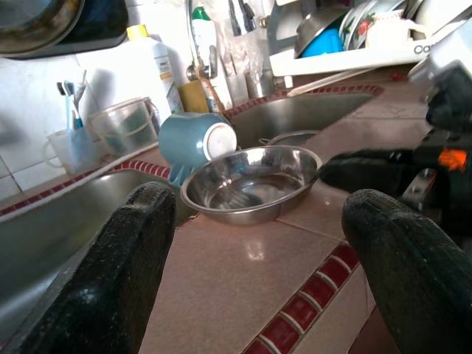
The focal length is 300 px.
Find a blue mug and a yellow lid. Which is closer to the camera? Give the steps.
Blue mug: at (194, 139), depth ~ 38.4 cm
Yellow lid: at (138, 31), depth ~ 58.5 cm
Compare the depths: 38.4 < 58.5
Closer: blue mug
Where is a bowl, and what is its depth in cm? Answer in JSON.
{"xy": [248, 187], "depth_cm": 34.3}
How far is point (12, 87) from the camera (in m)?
0.519
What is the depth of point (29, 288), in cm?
49.3
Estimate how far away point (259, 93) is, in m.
0.826
